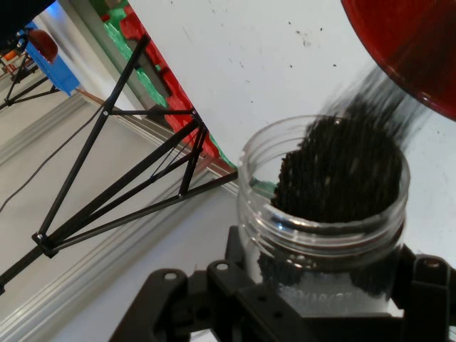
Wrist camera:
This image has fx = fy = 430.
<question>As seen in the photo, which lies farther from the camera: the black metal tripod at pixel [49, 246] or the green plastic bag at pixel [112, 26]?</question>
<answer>the green plastic bag</answer>
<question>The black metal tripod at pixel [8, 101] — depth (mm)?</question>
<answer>2752 millimetres</answer>
